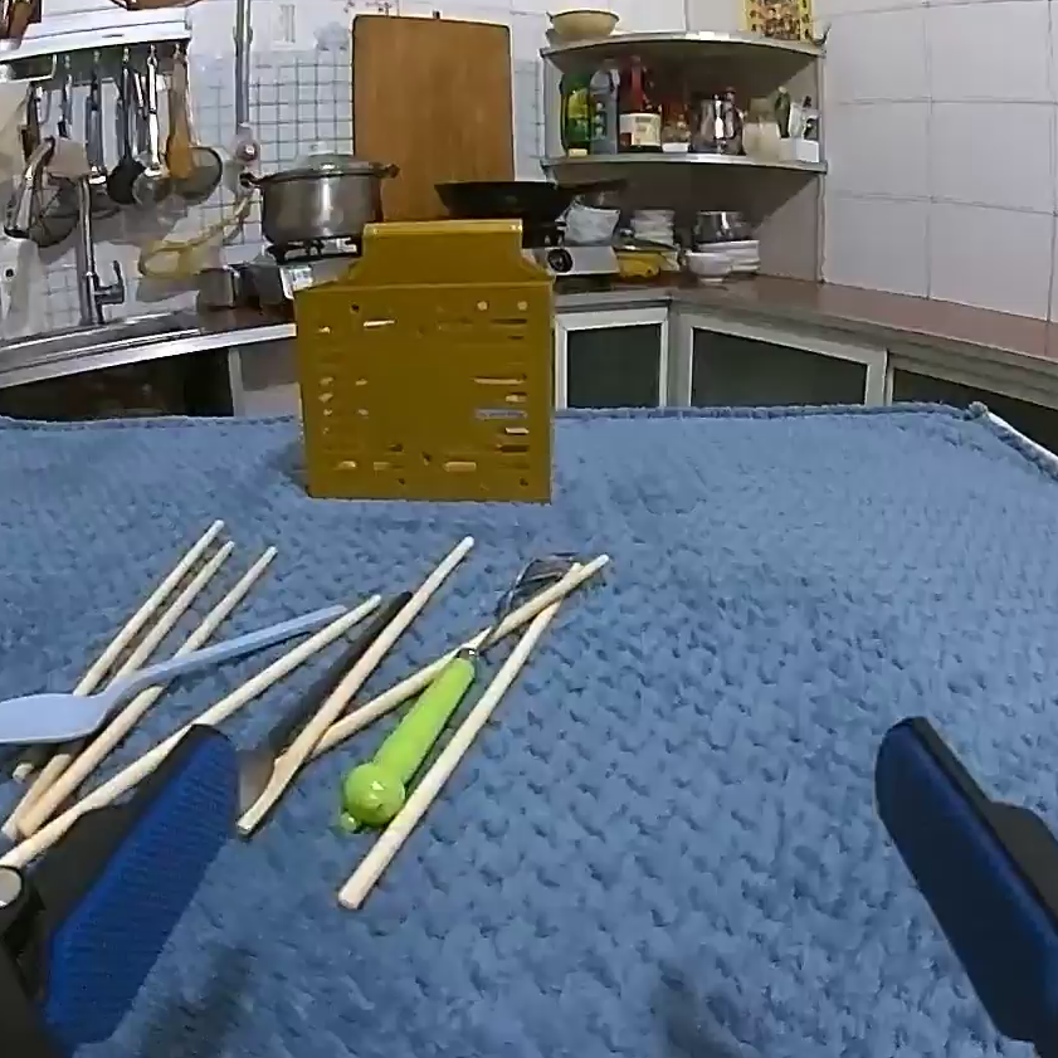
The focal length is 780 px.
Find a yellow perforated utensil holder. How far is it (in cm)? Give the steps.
Position in the image: (427, 355)
Edges: (298, 360), (552, 360)
Size in pixels = 552 - 298 = 254 px
True size ≈ 15.1 cm
Depth = focal length · true size / size in pixels = 780 · 15.1 / 254 = 46.4 cm
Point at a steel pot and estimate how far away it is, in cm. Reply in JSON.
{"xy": [330, 196], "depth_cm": 133.7}
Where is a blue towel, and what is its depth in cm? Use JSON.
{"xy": [651, 1025], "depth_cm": 15.0}
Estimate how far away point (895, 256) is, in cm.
171.6
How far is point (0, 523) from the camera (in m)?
0.42
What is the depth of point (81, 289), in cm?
139.4
